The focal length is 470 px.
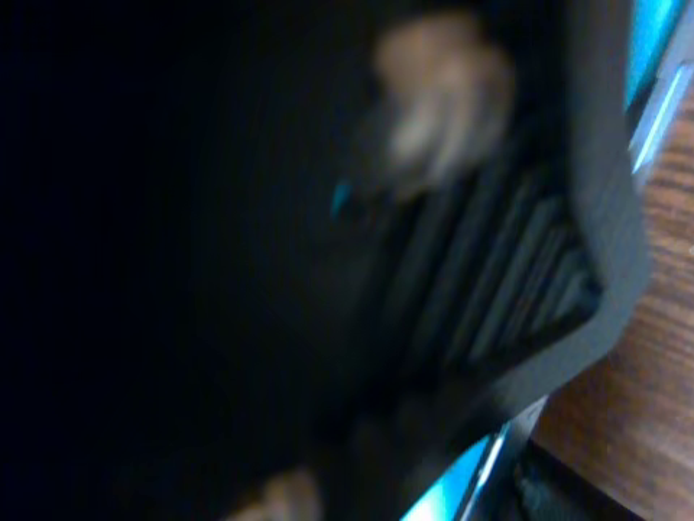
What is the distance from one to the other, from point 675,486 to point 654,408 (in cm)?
1.4

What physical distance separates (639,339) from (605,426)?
19 millimetres

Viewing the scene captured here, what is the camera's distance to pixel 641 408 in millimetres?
88

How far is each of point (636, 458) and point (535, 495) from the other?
0.104ft

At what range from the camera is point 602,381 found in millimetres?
92

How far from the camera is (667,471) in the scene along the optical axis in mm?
86

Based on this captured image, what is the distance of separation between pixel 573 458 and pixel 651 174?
5.7 cm

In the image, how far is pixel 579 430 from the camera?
0.312 ft

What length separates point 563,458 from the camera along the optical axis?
3.86 inches

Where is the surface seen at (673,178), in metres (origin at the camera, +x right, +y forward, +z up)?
(0.055, 0.081, 0.014)

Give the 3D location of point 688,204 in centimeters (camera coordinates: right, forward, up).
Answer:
(5.7, 8.0, 0.9)

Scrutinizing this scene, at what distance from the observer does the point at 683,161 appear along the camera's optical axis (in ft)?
0.26

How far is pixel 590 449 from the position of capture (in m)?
0.09

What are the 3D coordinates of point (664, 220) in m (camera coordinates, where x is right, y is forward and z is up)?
(0.054, 0.083, 0.007)

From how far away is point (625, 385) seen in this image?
89mm

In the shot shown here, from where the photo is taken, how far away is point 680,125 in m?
0.08
